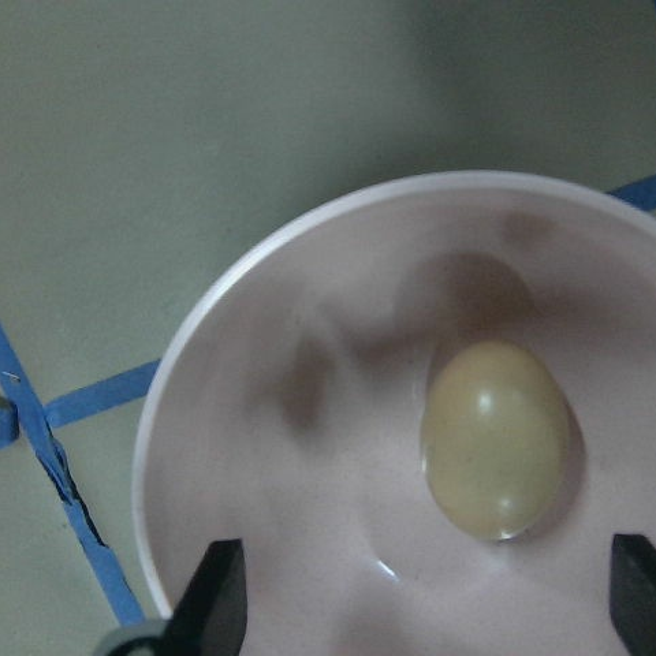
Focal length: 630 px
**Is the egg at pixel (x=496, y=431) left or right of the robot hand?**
right

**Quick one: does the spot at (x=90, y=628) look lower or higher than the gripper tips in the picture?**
lower

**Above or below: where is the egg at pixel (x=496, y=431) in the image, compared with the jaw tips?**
above

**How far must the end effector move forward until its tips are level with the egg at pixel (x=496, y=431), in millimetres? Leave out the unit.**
14

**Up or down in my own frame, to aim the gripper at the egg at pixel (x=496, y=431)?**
up

